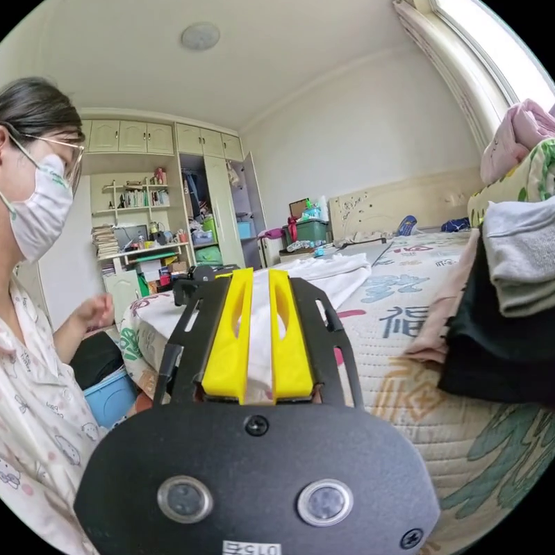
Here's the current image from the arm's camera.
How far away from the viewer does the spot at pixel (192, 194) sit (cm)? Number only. 321.9
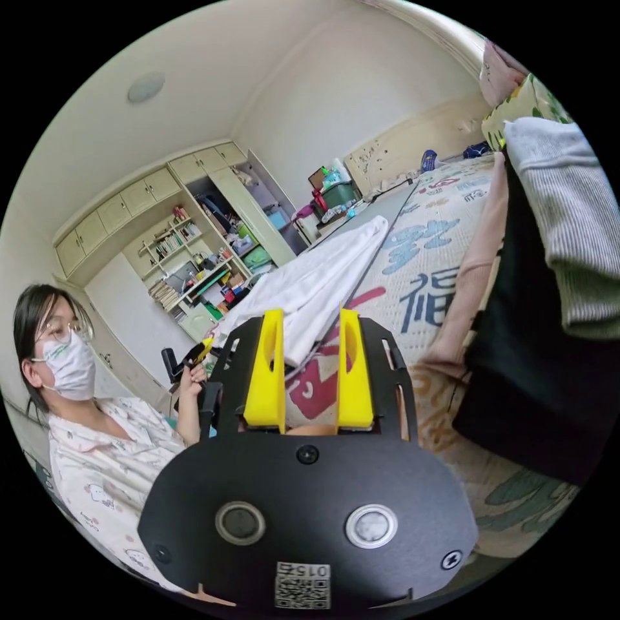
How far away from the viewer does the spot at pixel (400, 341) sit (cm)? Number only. 18.7
